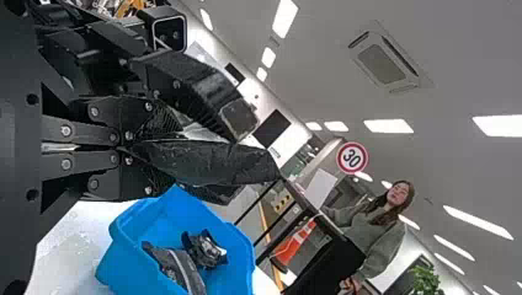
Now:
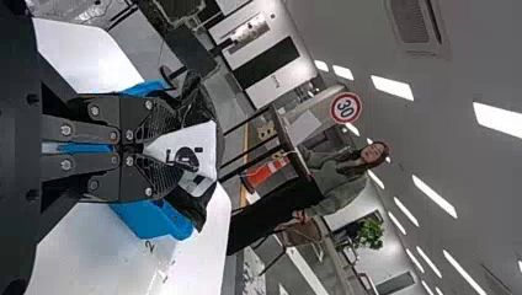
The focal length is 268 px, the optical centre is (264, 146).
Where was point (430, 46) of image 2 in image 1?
[408, 80]
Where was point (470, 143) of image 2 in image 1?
[488, 156]
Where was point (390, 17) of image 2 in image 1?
[363, 68]
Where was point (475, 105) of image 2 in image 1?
[476, 119]
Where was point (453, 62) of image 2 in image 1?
[436, 88]
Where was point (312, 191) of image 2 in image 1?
[351, 252]
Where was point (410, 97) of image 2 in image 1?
[409, 130]
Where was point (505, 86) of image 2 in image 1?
[495, 95]
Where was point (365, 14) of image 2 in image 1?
[338, 72]
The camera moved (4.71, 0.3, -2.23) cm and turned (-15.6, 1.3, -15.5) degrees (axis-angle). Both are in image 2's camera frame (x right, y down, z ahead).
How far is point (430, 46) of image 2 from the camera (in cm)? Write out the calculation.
Match in image 1: (408, 80)
Lens distortion: small
With the camera's turn undone = (408, 80) rotated by (15.6, -1.3, 15.5) degrees = (436, 43)
Disparity in x = 436 - 430 = 6 px, too small to triangulate
Depth by eye ≈ 271.6 cm
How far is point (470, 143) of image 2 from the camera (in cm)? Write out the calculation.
Match in image 1: (488, 156)
Lens distortion: small
With the camera's turn undone = (488, 156) rotated by (15.6, -1.3, 15.5) degrees = (476, 142)
Disparity in x = 476 - 470 = 6 px, too small to triangulate
Depth by eye ≈ 297.8 cm
